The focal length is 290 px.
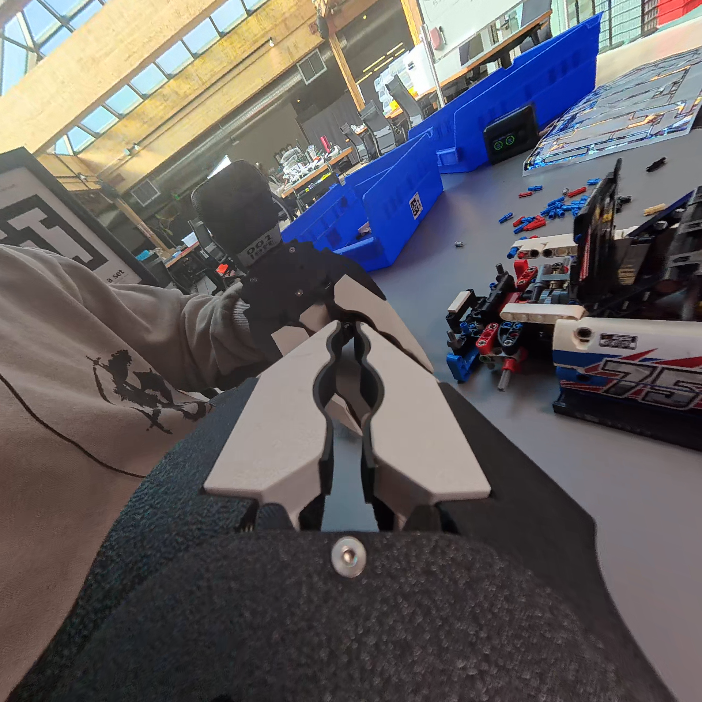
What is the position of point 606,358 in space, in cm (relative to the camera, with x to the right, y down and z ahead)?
(11.7, 0.4, 13.4)

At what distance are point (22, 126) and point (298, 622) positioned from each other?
20.439 ft

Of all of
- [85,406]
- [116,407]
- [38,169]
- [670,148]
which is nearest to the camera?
[85,406]

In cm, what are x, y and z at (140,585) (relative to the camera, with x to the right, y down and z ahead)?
(-3.5, 3.9, 4.9)

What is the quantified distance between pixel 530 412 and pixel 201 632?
0.592ft

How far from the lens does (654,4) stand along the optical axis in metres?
3.20

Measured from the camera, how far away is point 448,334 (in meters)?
0.21

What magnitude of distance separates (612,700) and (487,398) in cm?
16.6

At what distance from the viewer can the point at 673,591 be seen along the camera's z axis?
0.332ft

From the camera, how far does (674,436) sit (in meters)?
0.13

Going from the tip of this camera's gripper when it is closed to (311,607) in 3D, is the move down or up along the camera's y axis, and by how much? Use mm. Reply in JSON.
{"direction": "down", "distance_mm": 53}

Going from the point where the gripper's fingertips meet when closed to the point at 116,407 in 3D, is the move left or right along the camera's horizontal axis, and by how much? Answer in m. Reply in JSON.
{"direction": "left", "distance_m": 0.206}

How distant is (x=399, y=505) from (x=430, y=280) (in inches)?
12.10

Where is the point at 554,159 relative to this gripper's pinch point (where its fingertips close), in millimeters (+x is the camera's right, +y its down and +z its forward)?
(265, -235, 231)

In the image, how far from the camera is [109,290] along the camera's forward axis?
1.144 ft

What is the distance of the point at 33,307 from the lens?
270 millimetres

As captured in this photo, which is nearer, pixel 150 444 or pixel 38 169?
pixel 150 444

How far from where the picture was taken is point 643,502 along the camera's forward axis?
0.396 ft

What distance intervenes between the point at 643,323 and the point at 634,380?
26 mm

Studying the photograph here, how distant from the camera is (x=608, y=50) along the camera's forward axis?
366.5 cm

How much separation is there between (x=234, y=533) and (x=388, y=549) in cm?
2.9

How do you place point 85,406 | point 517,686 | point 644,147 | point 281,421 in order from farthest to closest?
point 644,147 → point 85,406 → point 281,421 → point 517,686

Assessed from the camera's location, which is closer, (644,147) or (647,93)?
(644,147)

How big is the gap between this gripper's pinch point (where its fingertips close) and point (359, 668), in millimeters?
127

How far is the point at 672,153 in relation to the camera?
0.28 m

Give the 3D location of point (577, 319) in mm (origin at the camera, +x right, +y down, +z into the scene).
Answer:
(112, -16, 146)
